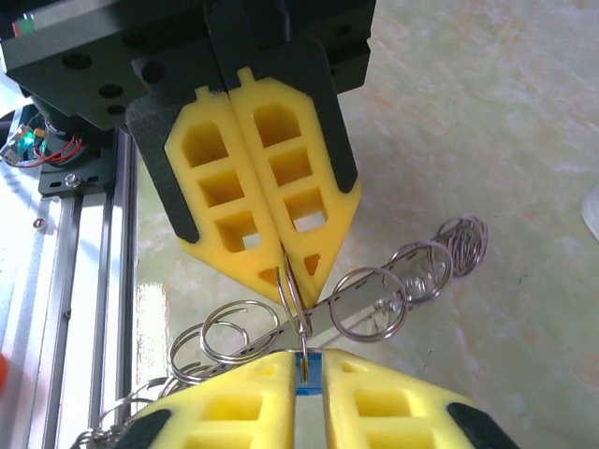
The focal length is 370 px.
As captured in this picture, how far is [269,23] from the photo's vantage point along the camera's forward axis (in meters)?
0.091

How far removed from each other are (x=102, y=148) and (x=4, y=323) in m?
0.186

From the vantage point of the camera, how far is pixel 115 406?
0.266 meters

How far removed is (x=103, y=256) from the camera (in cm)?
32.7

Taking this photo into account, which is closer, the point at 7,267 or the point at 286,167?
the point at 286,167

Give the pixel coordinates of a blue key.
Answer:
[307,369]

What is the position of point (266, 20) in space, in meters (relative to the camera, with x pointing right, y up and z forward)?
(-0.009, 0.051, 0.090)

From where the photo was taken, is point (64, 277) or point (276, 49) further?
point (64, 277)

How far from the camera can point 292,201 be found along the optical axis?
0.335 ft

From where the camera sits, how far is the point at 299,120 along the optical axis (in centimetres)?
9.5

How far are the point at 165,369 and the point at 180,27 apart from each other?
25.8 centimetres

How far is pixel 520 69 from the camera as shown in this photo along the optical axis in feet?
1.550

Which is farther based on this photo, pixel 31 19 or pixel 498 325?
pixel 498 325

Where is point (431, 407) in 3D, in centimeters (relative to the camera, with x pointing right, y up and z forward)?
(2.3, -3.2, 6.3)

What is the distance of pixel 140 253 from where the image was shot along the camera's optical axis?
0.328m

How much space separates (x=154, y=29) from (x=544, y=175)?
415mm

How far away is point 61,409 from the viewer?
0.265m

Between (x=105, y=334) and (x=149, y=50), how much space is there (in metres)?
0.269
